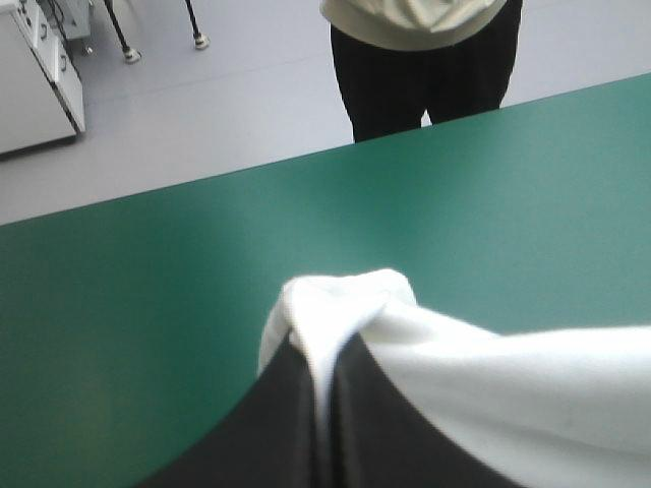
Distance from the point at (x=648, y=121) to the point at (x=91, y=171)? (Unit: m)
1.936
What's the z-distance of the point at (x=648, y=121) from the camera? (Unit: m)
0.732
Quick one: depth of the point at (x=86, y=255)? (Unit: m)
0.654
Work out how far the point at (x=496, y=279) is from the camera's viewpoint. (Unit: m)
0.572
